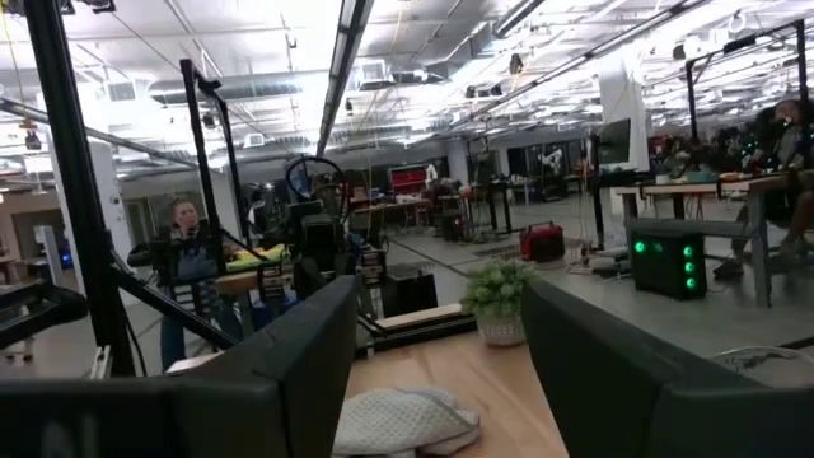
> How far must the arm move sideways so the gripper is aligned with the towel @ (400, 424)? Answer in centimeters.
left: 2 cm
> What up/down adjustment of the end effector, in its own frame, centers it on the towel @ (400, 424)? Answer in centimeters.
down: 29 cm
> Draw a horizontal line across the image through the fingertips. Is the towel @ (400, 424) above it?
no
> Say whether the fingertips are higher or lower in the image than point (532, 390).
higher
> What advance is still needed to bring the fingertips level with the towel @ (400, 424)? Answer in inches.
9 in
